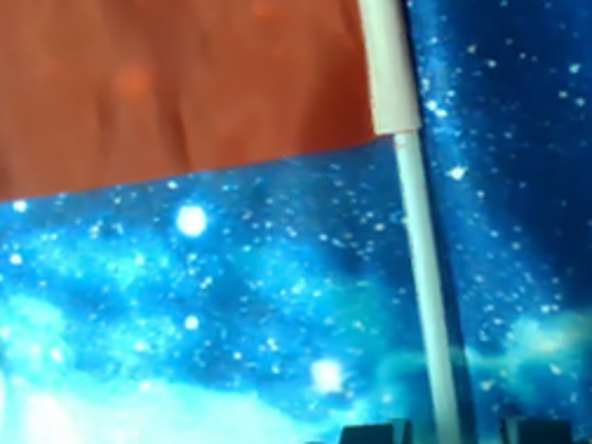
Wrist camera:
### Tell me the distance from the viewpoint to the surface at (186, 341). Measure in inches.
11.2 in

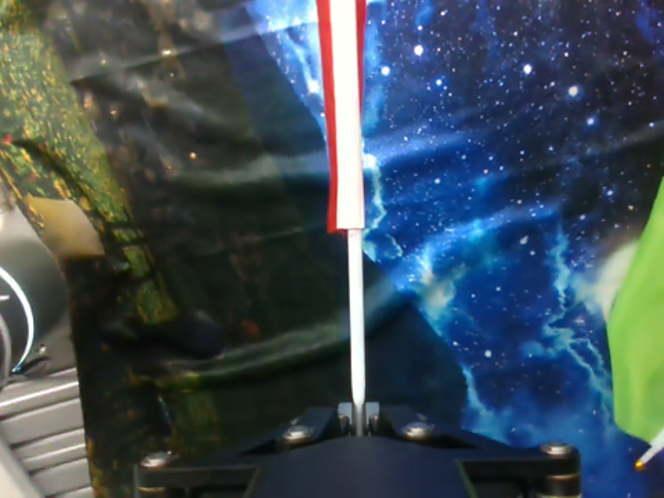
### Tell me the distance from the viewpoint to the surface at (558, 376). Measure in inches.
28.4 in

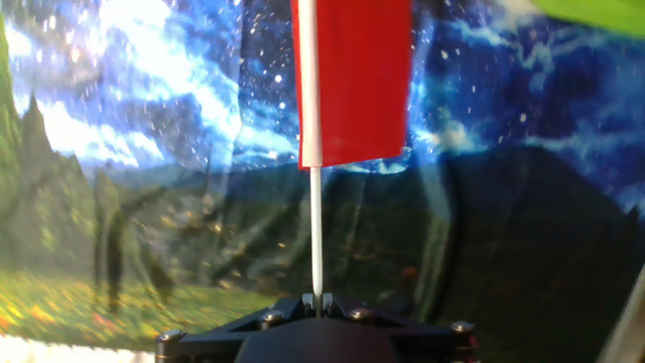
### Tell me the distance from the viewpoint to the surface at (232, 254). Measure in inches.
28.2 in

